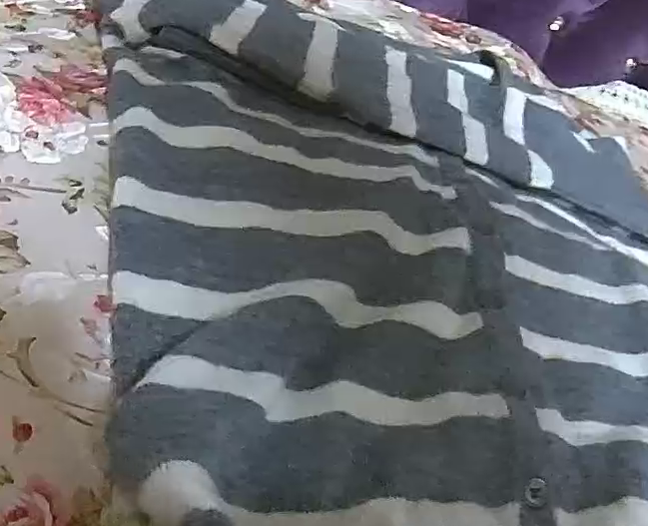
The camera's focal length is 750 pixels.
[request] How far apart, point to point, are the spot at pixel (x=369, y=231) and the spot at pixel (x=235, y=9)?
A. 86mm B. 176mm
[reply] B
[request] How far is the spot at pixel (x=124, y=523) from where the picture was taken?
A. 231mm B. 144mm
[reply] B
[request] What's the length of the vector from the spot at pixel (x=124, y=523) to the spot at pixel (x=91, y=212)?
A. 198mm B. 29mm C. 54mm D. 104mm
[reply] D
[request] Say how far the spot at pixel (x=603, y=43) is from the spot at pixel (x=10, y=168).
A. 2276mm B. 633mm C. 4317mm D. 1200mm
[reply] B
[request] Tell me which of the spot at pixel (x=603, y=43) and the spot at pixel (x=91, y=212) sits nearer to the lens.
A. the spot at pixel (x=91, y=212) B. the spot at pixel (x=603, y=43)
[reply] A
